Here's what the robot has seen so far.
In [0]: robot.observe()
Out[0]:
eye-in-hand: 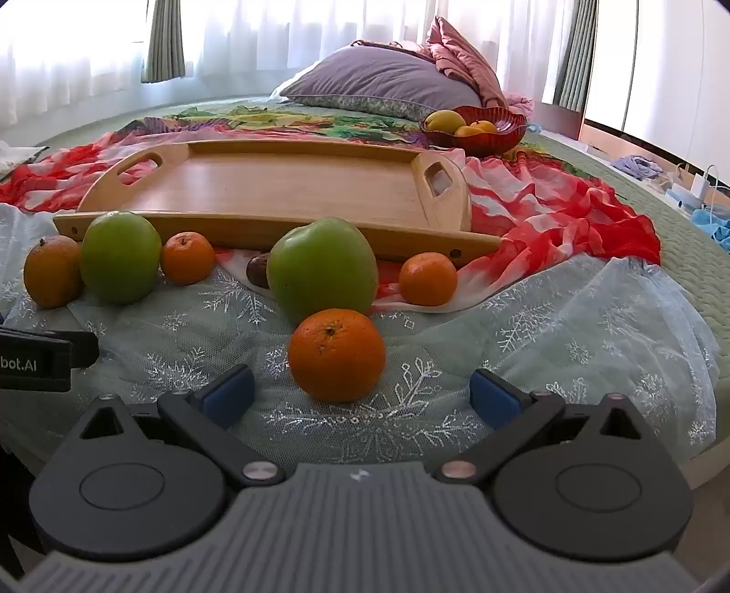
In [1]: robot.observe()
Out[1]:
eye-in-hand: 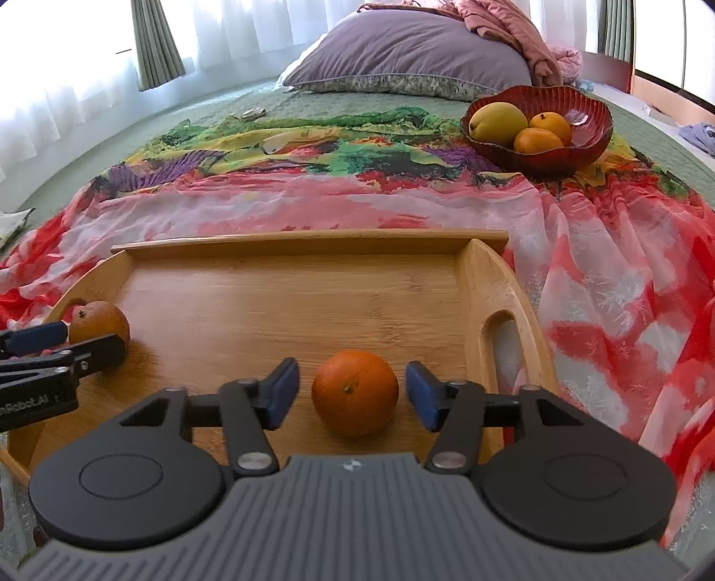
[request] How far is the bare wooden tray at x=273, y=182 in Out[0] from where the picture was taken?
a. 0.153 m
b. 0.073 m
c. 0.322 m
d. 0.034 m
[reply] c
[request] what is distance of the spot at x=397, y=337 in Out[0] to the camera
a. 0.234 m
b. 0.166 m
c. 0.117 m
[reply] b
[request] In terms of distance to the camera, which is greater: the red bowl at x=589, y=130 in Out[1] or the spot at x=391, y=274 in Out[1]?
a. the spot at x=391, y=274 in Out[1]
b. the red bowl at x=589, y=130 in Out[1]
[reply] b
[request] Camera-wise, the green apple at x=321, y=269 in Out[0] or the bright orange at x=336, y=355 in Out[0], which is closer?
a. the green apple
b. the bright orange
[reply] b
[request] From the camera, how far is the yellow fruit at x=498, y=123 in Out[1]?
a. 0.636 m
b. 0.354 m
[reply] b
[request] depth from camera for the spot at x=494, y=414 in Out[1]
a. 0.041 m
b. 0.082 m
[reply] b
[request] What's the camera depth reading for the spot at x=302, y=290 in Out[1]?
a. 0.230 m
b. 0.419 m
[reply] a
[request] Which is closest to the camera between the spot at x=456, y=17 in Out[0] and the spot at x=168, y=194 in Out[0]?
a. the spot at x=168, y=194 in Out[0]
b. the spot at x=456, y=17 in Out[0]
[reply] a
